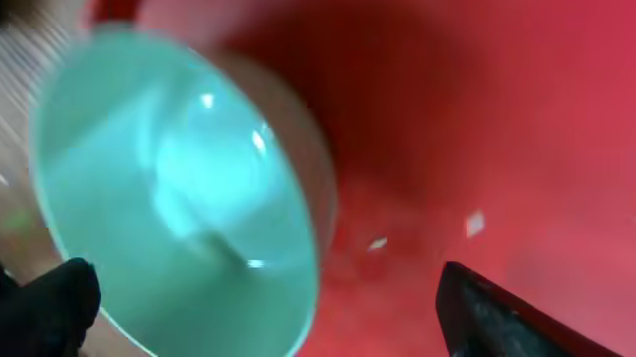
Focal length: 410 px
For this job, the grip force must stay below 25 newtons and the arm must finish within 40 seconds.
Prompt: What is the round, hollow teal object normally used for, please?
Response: Holding food

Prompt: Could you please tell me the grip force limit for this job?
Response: 25 newtons

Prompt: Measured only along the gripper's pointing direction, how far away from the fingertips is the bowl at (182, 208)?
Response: 0.079 m

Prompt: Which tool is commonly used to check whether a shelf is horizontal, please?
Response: A spirit level

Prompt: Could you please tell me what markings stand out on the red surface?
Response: Small whitish spots

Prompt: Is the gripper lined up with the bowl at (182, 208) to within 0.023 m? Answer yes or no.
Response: no

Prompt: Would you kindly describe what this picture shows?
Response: A teal bowl with a shiny interior sits beside a glossy red surface, with two dark gripper fingertips at the lower edges of a blurry view.

